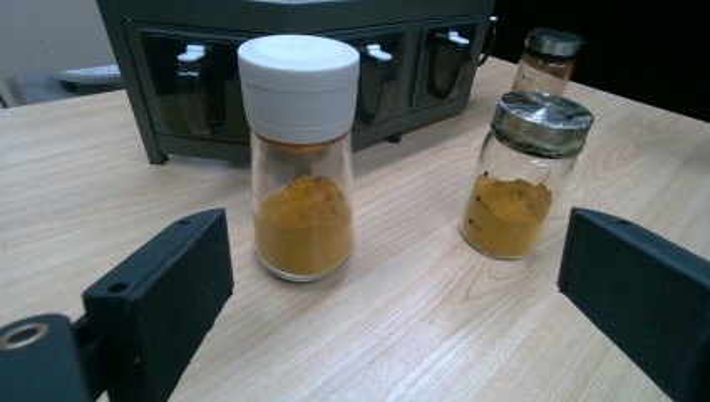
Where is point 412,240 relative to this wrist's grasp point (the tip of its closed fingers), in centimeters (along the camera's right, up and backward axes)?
(3.4, -2.2, -16.2)

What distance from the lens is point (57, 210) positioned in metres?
0.276

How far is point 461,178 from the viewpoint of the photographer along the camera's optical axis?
35.4 centimetres

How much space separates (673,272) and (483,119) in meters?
0.435

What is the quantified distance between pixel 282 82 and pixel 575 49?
367mm

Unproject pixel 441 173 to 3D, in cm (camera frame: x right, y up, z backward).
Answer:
(8.4, 2.8, -35.9)

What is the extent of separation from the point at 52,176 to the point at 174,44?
0.164 m

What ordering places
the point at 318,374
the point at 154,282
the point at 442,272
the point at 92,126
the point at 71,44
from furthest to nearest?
the point at 71,44, the point at 92,126, the point at 442,272, the point at 318,374, the point at 154,282

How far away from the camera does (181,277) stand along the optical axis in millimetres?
74

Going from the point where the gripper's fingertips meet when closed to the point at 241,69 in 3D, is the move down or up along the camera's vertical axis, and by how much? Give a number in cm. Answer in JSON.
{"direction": "up", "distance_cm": 6.7}

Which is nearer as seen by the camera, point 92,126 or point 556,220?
point 556,220

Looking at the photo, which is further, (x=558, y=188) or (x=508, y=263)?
(x=508, y=263)

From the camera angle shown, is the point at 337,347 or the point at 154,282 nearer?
the point at 154,282

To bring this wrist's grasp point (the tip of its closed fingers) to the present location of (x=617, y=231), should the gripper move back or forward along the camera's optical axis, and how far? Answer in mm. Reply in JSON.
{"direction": "back", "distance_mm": 33}

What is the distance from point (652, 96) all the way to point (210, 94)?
2.727ft

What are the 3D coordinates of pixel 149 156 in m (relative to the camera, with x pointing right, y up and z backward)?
(-0.188, 0.041, -0.331)

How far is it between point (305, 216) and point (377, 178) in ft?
0.491

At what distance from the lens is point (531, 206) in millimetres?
239

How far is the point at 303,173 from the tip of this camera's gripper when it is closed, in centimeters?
8.8

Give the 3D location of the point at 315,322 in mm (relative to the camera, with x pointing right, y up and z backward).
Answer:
(-23, -70, -212)

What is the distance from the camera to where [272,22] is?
0.833 feet

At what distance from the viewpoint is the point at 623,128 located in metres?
0.479

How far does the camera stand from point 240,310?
0.704ft

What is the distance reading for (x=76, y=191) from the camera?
29.4 cm

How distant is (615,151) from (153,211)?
0.487 meters

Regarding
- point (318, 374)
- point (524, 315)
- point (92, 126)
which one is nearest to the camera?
point (318, 374)

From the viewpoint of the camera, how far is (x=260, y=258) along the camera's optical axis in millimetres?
236
